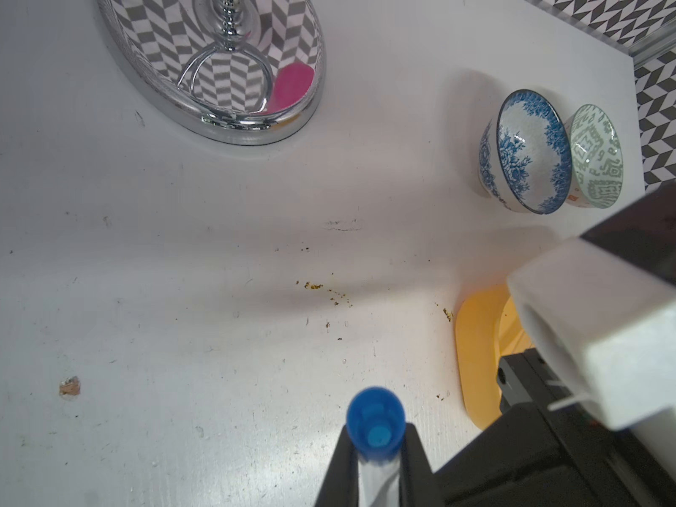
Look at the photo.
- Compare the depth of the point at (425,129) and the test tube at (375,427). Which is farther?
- The point at (425,129)
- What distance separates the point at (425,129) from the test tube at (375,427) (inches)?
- 11.8 in
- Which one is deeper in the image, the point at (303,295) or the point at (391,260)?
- The point at (391,260)
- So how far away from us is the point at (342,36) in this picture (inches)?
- 11.1 in
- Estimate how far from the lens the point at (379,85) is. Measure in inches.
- 11.5 in
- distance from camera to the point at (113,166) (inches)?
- 8.0 in
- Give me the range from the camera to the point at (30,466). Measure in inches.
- 6.8 in
